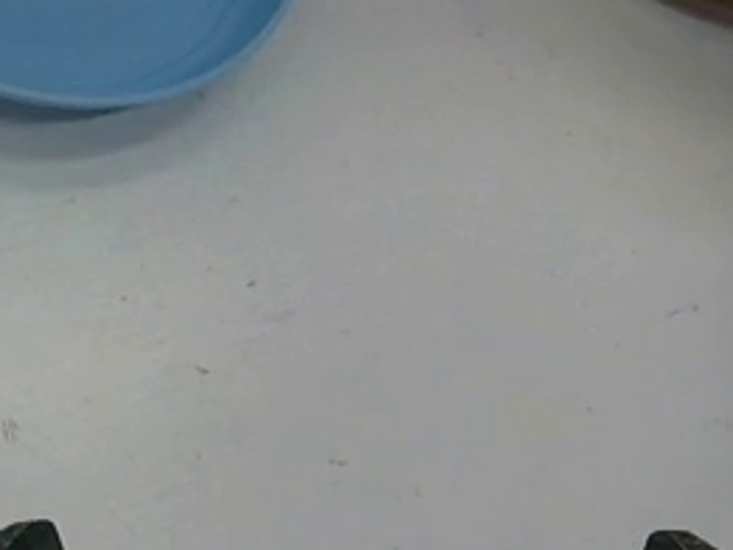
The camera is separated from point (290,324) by 38.4 centimeters.
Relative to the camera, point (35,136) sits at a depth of 35.7 centimeters.
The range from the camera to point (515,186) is 46.4 centimeters.
